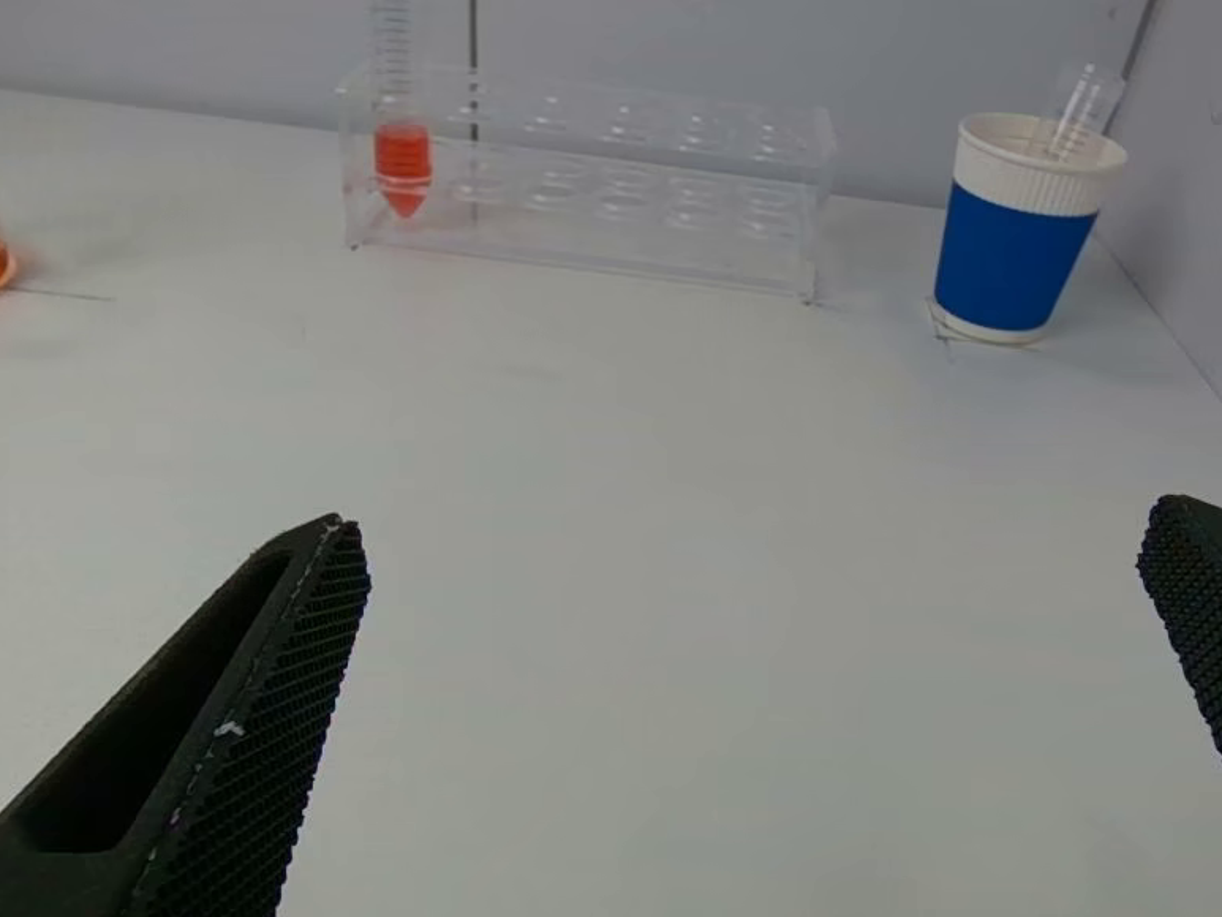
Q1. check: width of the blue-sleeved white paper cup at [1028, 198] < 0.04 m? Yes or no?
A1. no

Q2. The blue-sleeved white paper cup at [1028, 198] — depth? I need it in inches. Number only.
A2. 17.9

